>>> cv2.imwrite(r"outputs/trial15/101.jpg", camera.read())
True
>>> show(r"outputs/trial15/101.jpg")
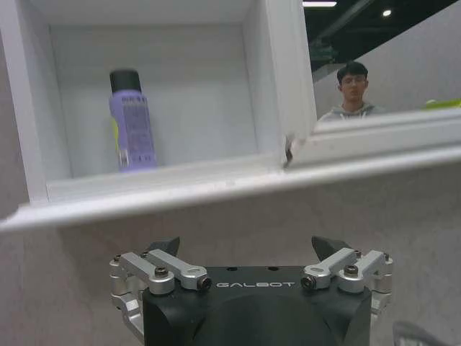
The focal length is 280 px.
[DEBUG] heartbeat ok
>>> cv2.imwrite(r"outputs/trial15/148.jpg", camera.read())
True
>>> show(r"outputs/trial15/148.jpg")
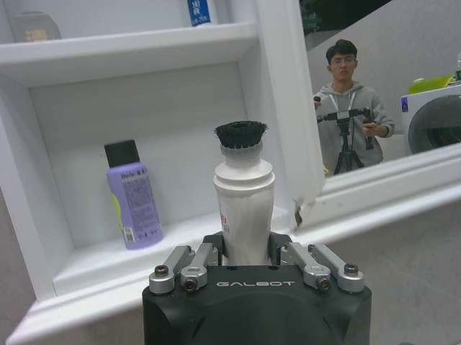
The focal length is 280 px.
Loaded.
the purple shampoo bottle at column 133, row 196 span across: 3.8 centimetres.
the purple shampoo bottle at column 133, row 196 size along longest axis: 12.0 centimetres.
